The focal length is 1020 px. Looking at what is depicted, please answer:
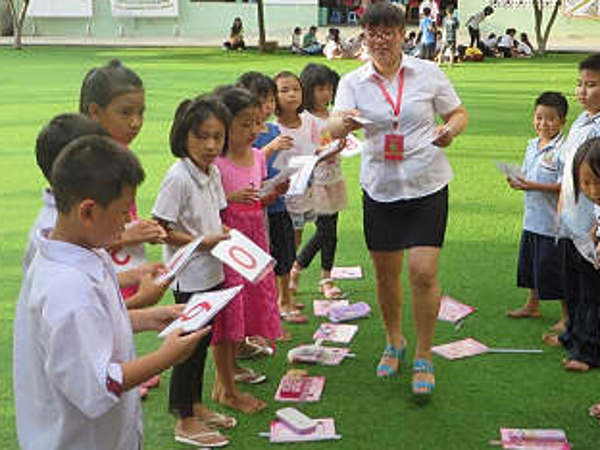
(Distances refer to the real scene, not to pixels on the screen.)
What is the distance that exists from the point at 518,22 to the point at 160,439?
113 ft

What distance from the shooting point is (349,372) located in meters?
5.31

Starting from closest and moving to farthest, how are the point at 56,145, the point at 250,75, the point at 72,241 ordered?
the point at 72,241, the point at 56,145, the point at 250,75

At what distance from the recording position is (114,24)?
1615 inches

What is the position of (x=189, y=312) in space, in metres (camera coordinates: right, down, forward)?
(-0.30, 0.24, 2.87)

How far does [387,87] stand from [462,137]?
8.42 metres

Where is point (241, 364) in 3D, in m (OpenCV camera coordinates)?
(-0.31, 0.74, 5.50)

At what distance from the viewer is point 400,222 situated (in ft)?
16.4

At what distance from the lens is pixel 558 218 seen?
5.39m

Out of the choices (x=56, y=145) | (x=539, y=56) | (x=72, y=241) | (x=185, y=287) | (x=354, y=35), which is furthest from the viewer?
(x=354, y=35)

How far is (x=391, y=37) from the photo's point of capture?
4.92 m

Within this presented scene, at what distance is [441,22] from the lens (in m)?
31.5

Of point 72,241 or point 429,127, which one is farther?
point 429,127

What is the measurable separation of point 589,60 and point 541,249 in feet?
3.60

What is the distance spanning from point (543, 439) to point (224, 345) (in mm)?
1519

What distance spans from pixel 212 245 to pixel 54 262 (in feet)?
5.36

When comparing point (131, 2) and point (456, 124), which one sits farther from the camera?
point (131, 2)

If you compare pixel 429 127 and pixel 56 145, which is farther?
pixel 429 127

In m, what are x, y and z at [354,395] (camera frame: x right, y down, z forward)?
(0.27, 0.83, 4.99)

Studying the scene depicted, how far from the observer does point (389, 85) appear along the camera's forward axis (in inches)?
197

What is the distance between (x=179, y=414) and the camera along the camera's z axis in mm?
4592

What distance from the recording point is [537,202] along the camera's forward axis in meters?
5.60

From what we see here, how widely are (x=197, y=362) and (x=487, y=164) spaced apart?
7391 millimetres
